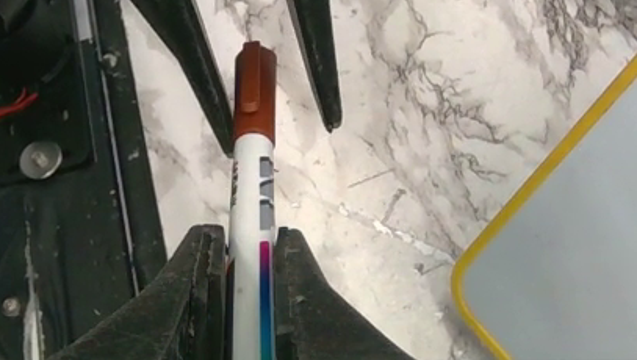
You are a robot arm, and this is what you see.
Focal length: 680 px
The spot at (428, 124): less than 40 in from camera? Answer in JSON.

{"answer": true}

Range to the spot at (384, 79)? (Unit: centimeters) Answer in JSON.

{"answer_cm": 46.7}

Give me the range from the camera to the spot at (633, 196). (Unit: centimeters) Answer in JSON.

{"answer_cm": 29.2}

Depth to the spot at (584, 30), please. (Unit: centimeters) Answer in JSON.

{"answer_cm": 47.1}

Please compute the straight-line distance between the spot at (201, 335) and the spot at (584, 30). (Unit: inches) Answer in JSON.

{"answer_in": 17.7}

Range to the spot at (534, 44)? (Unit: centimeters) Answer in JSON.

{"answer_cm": 47.0}

